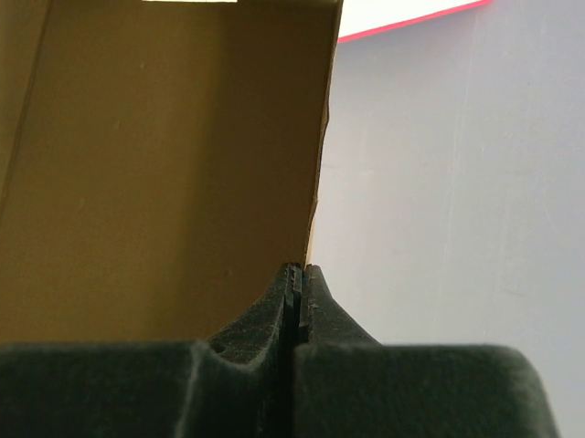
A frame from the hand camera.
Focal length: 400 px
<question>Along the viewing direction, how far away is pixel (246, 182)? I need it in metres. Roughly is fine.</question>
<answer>0.21 metres.</answer>
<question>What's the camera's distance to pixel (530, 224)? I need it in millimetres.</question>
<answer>That's 458 millimetres.</answer>
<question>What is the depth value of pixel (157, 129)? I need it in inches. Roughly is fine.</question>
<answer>Roughly 9 inches from the viewpoint.</answer>
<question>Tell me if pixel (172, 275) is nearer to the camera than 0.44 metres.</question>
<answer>yes</answer>
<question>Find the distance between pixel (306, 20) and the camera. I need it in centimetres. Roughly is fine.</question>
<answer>21 centimetres.</answer>
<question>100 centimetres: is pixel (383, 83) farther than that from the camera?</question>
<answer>no</answer>
